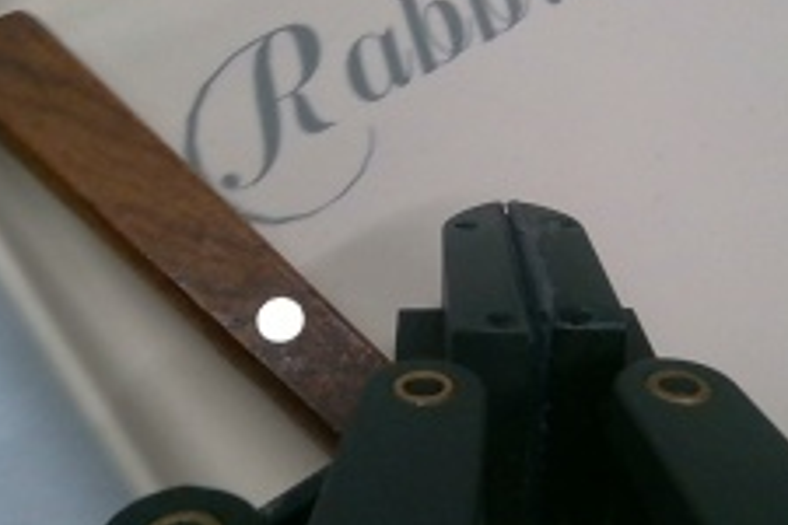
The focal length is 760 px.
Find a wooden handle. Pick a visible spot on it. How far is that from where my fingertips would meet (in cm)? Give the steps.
Where the fingertips would meet: pixel (491, 309), depth: about 11.4 cm
Wooden handle: pixel (12, 75), depth: about 10.4 cm
Ahead = object depth - fingertip depth = 10.4 - 11.4 = -1.0 cm
Right of the fingertips: about -6.7 cm
Down from the fingertips: about -3.3 cm
Total distance = sqrt(ahead^2 + right^2 + down^2) = sqrt((-1.0)^2 + (-6.7)^2 + (-3.3)^2) = 7.5 cm
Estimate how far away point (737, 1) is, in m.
0.148
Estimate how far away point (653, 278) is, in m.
0.121
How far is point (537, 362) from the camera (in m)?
0.080
